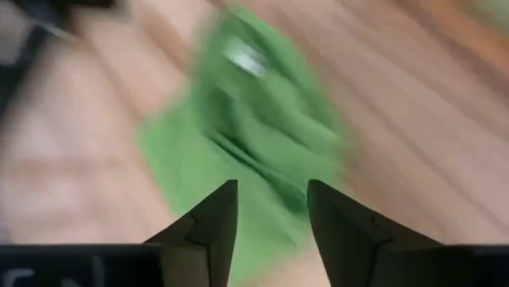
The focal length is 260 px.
Operator: Robot hand: nearer to the green towel at <248, 131> or to the small white tag at <244, 57>?
Robot: the green towel
